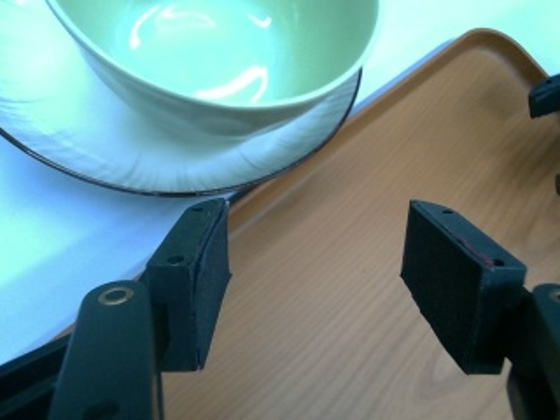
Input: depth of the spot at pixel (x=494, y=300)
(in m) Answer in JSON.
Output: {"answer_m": 0.074}
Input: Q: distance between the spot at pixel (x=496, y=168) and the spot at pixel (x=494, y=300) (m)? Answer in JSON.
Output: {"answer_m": 0.237}
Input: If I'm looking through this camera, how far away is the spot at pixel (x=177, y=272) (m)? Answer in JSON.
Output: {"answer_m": 0.073}
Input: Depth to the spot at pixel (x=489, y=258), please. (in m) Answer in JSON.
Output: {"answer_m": 0.075}
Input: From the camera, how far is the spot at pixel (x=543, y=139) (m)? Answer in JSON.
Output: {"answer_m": 0.296}
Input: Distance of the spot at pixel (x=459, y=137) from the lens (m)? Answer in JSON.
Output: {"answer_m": 0.276}
